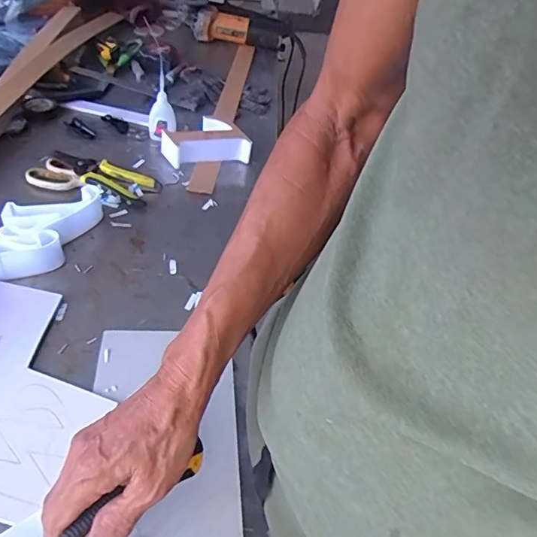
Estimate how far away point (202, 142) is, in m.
0.785
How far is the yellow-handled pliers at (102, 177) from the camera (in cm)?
72.4
